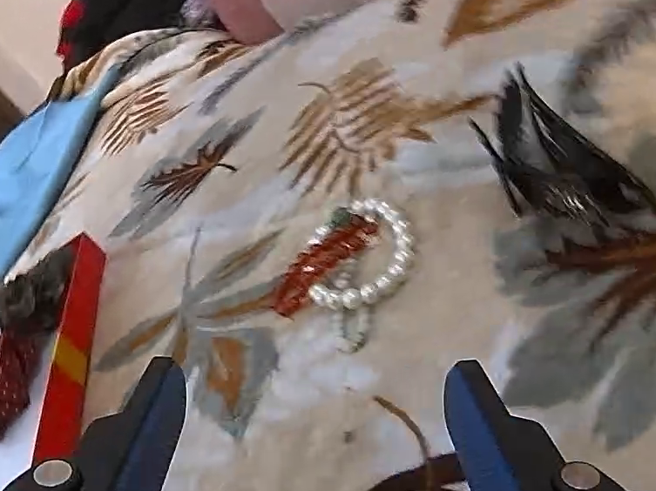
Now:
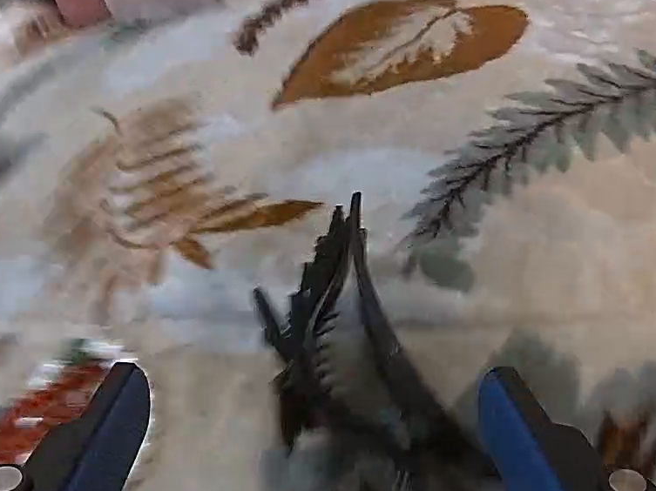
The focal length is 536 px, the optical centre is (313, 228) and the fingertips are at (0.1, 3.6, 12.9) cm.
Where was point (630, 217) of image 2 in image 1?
out of view
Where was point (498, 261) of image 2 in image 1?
[621, 98]
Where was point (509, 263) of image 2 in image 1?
[628, 98]
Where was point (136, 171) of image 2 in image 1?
[352, 110]
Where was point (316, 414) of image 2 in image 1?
[525, 205]
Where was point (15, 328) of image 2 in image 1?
[278, 226]
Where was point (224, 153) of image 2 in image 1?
[418, 82]
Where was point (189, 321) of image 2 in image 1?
[423, 174]
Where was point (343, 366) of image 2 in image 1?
[535, 174]
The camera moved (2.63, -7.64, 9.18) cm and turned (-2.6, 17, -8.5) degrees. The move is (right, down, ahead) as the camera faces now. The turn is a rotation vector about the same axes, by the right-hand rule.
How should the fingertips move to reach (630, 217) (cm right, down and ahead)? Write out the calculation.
Match in image 1: out of view, so can't triangulate
Depth by eye ≈ 18.9 cm
Right of the camera ≈ 12.8 cm
Down from the camera ≈ -0.5 cm
Offset = (right, down, depth) − fingertips = (12.8, -0.5, 18.9) − (0.1, 3.6, 12.9) = (12.7, -4.1, 6.0) cm
If I closed now, would that point be between the fingertips? no
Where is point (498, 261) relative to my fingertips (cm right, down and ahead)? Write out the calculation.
Match in image 1: (621, 98)
Lens distortion: too large to triangulate
Depth by eye ≈ 19.5 cm
Right of the camera ≈ 7.1 cm
Down from the camera ≈ 1.3 cm
Offset = (right, down, depth) − fingertips = (7.1, 1.3, 19.5) − (0.1, 3.6, 12.9) = (7.0, -2.3, 6.6) cm
If I closed now, would that point be between the fingertips? no
